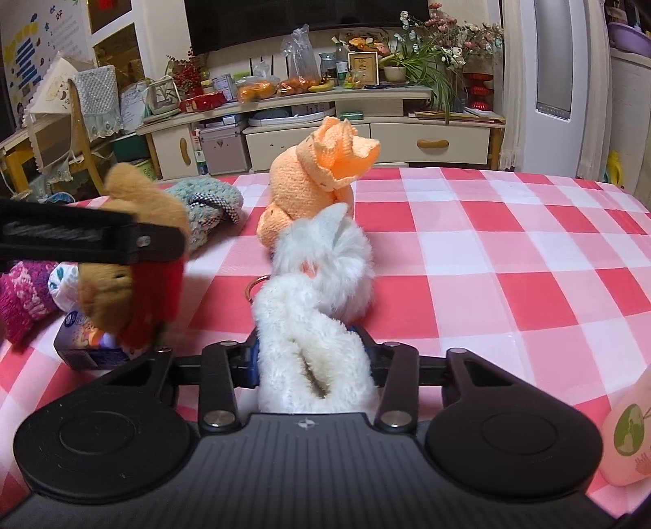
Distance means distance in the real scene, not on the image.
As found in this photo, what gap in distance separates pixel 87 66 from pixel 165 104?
2.264ft

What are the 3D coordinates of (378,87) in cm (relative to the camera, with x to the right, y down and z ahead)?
(27.5, -67.5, 104.8)

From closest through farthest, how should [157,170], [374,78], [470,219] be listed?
[470,219], [374,78], [157,170]

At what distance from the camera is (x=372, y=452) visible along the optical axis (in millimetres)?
47

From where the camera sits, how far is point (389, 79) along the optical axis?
3.548 feet

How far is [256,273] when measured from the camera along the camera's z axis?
0.220 m

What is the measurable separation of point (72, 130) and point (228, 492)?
1.762m

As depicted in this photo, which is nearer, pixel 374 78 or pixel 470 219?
pixel 470 219

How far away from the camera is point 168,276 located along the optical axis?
0.134 metres

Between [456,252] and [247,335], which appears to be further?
[456,252]

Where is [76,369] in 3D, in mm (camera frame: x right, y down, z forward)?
(-164, 79, 154)

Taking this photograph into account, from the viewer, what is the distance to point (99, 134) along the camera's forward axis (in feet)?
3.948

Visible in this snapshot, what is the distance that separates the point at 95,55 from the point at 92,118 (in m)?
0.629

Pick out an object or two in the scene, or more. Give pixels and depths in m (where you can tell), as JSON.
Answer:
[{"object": "orange knitted toy", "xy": [313, 183], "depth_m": 0.180}, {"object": "teddy bear", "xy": [154, 203], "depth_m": 0.141}, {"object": "teal hat", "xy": [207, 208], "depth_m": 0.240}, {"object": "metal key ring", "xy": [255, 287]}, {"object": "white fluffy toy", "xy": [317, 305], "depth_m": 0.135}, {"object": "small purple box", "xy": [87, 346], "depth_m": 0.142}]

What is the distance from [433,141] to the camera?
108.0 cm

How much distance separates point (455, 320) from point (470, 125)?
116.7 centimetres

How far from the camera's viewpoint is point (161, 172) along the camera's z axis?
1.391 metres

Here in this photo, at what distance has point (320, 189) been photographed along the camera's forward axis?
18.0cm
